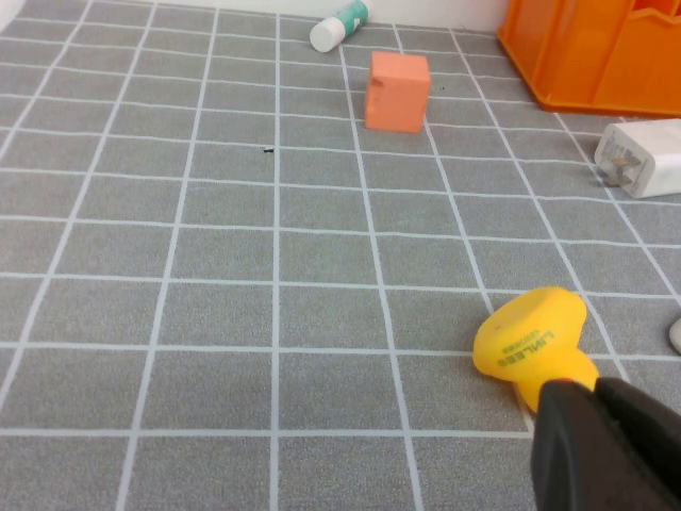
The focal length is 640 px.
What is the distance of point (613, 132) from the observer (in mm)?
393

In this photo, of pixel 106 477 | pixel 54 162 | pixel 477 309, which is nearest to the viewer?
pixel 106 477

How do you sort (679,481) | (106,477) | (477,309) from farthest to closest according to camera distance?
(477,309), (106,477), (679,481)

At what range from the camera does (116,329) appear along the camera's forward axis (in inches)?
10.55

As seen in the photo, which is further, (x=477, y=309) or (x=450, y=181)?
(x=450, y=181)

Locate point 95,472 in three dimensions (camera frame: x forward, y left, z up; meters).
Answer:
(0.219, 0.082, -0.071)

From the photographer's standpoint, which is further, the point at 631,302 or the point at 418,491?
the point at 631,302

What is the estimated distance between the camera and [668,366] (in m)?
0.283

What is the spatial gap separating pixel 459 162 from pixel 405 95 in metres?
0.053

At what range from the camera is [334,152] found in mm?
392

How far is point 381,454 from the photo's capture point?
236 mm

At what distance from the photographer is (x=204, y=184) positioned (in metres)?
0.353

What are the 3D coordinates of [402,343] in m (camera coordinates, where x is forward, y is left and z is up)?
(0.278, -0.029, -0.034)

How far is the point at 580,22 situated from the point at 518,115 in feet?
0.226

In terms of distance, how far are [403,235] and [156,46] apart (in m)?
0.265

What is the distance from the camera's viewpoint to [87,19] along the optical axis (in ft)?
1.651

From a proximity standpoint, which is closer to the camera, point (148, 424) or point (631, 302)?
point (148, 424)

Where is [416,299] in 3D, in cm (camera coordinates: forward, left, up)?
(29.9, -3.7, -1.7)

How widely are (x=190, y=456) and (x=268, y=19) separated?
0.416 metres

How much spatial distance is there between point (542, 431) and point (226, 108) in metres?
0.353

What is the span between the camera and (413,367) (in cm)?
26.8

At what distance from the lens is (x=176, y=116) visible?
405 mm

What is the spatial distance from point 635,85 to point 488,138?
11.4cm
